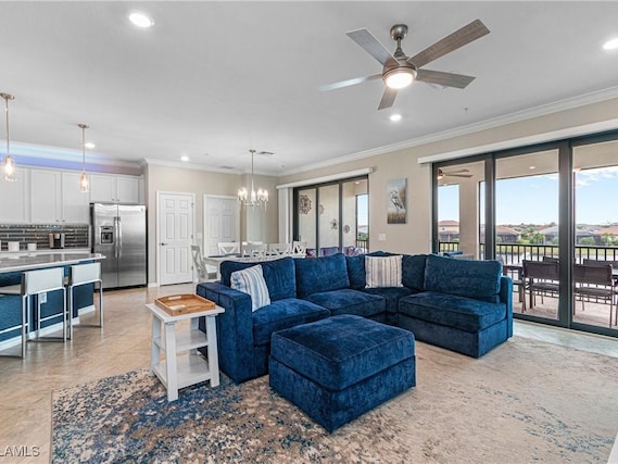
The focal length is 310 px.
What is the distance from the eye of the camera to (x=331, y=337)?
86.8 inches

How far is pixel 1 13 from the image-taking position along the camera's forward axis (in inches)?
83.7

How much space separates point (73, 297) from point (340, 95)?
4.24 metres

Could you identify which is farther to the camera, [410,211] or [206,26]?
[410,211]

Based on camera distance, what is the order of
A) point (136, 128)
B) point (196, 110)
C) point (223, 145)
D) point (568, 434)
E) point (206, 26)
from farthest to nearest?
point (223, 145)
point (136, 128)
point (196, 110)
point (206, 26)
point (568, 434)

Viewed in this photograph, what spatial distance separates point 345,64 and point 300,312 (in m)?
2.29

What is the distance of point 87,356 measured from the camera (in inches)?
121

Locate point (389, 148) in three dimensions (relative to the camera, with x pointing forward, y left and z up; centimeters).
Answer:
(554, -144, 150)

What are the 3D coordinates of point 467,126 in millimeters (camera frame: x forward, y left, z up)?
(4443, -2283, 1515)

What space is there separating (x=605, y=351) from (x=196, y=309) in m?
3.96

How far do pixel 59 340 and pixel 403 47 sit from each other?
15.1 ft

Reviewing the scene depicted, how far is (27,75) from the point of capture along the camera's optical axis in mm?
2973

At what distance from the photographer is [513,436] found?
1.87 m

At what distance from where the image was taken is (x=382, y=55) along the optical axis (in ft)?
6.86

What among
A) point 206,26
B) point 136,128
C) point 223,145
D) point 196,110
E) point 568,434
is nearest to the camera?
point 568,434

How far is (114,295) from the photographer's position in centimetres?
582

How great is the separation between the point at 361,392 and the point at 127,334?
9.88ft

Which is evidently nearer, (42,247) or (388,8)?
(388,8)

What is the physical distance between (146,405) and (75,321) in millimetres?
2707

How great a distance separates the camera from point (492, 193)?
14.3 ft

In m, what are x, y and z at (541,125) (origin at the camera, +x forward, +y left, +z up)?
(3.81, -2.87, 1.31)

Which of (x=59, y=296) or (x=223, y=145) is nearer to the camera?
(x=59, y=296)

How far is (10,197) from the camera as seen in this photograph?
549 cm
